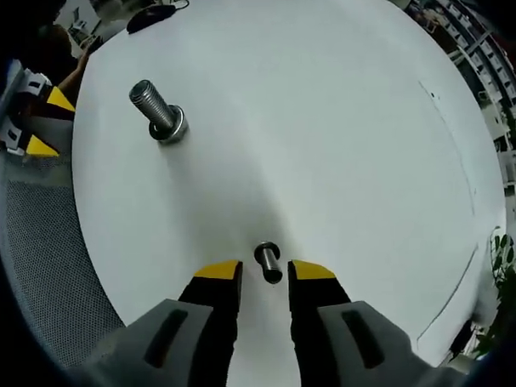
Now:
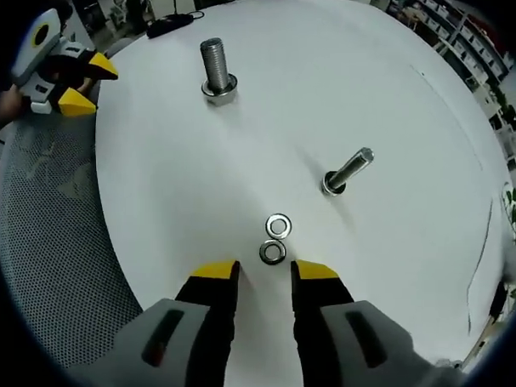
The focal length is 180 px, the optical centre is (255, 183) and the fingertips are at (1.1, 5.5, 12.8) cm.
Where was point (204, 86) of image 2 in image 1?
[149, 126]
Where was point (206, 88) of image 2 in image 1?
[150, 128]
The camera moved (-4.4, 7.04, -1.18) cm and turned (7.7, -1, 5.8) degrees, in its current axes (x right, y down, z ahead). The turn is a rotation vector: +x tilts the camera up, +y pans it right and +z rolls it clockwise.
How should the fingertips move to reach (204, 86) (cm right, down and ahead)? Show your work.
Match in image 1: (149, 126)
Lens distortion: too large to triangulate
Depth ≈ 16.0 cm
Right of the camera ≈ -5.3 cm
Down from the camera ≈ -10.0 cm
Offset = (right, down, depth) - fingertips = (-5.3, -10.0, 16.0) - (1.1, 5.5, 12.8) = (-6.4, -15.5, 3.2) cm
Between the fingers? no
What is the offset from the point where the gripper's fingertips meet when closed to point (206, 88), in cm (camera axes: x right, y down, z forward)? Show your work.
Match in image 1: (150, 128)
Lens distortion: too large to triangulate
Depth ≈ 15.9 cm
Right of the camera ≈ -5.0 cm
Down from the camera ≈ -9.7 cm
Offset = (right, down, depth) - fingertips = (-5.0, -9.7, 15.9) - (1.1, 5.5, 12.8) = (-6.1, -15.2, 3.1) cm
Between the fingers? no
